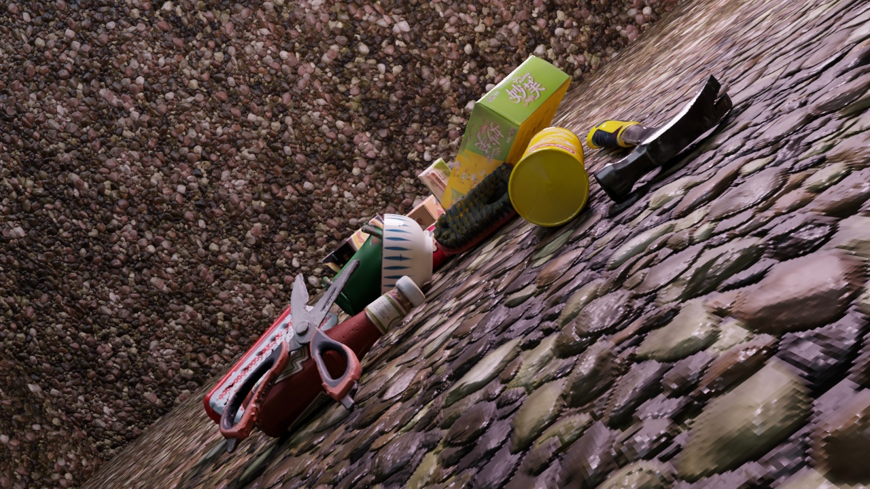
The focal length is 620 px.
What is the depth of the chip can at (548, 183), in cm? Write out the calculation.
Edges: (548, 127), (548, 227)
Physical size parallel to the image plane ≈ 10.4 cm
Size in the image = 227 - 127 = 100 px
Depth = focal length * physical size / size in the image = 620 * 10.4 / 100 = 64.5 cm
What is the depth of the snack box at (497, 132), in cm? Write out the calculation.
Edges: (558, 68), (440, 204)
Physical size parallel to the image plane ≈ 25.9 cm
Size in the image = sqrt((558 - 440)^2 + (204 - 68)^2) = 180 px
Depth = focal length * physical size / size in the image = 620 * 25.9 / 180 = 89.2 cm
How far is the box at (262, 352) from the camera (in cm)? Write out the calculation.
Edges: (207, 414), (331, 312)
Physical size parallel to the image plane ≈ 22.9 cm
Size in the image = sqrt((331 - 207)^2 + (414 - 312)^2) = 161 px
Depth = focal length * physical size / size in the image = 620 * 22.9 / 161 = 88.2 cm
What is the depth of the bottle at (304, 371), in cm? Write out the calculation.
Edges: (241, 411), (421, 290)
Physical size parallel to the image plane ≈ 21.9 cm
Size in the image = sqrt((421 - 241)^2 + (411 - 290)^2) = 217 px
Depth = focal length * physical size / size in the image = 620 * 21.9 / 217 = 62.6 cm
